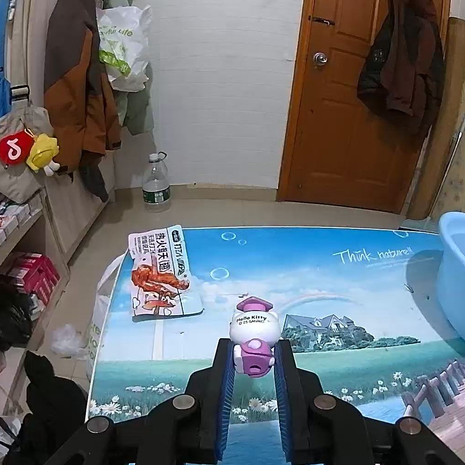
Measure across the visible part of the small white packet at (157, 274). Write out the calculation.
True size ≈ 6.6 cm
Endpoints: (131, 280), (189, 268)
Apparent size = √((189 - 131)² + (280 - 268)²) = 59 px
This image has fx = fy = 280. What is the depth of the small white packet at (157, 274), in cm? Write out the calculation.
Depth = focal length × true size / apparent size = 280 × 6.6 / 59 = 31.3 cm
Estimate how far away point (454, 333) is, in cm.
27.3
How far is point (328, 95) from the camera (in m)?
1.263
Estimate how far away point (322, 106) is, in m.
1.305
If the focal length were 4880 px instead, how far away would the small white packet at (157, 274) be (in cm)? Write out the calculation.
Depth = focal length × true size / apparent size = 4880 × 6.6 / 59 = 545.9 cm
